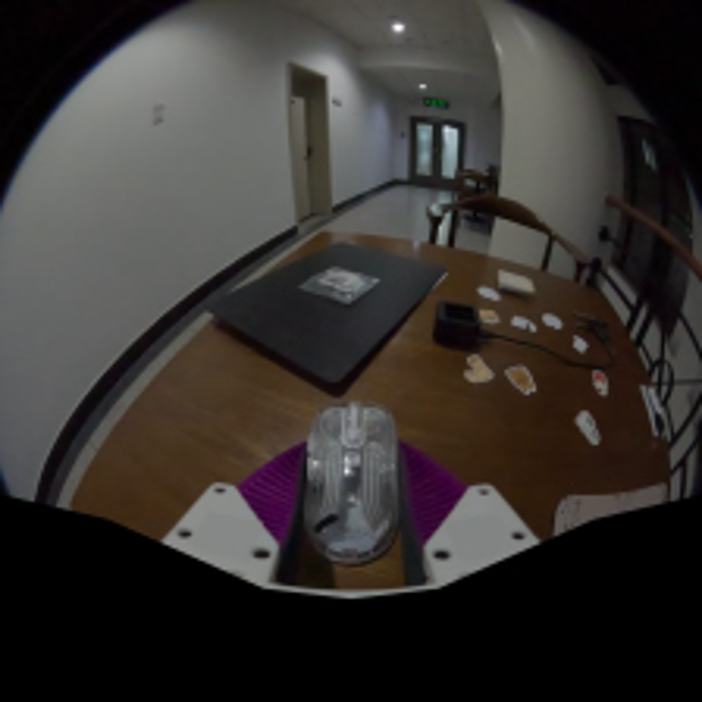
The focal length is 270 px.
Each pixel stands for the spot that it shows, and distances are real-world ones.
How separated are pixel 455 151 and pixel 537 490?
276.04 inches

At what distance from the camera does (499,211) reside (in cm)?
98.0

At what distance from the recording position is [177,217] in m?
1.388

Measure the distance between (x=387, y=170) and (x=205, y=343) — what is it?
6398 mm

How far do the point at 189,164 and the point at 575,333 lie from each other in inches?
83.29

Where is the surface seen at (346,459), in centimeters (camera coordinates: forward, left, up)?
(12.2, 0.2, -5.1)

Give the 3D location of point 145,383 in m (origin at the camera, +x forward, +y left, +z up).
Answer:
(1.276, 1.223, -0.201)

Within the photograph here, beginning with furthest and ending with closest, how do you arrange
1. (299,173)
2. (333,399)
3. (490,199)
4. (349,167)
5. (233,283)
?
(349,167), (299,173), (233,283), (490,199), (333,399)

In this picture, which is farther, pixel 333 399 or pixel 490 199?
pixel 490 199

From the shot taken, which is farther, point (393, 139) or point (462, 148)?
point (393, 139)

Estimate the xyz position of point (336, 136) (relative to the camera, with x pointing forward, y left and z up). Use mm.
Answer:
(2930, 203, 2961)

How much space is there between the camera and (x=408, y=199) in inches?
180.97

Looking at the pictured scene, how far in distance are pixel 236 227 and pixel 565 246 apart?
2256 millimetres

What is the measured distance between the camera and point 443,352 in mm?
290

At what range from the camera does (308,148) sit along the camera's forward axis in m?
2.807

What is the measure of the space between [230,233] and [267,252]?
0.573 meters

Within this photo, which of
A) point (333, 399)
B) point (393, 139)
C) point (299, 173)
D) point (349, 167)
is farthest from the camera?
point (393, 139)

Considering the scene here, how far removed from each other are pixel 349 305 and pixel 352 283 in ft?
0.176

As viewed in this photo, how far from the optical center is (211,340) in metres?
0.314

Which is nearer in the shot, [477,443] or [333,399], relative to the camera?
[477,443]

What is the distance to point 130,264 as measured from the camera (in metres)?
1.166

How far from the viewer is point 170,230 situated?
1380mm

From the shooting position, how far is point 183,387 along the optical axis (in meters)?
0.255
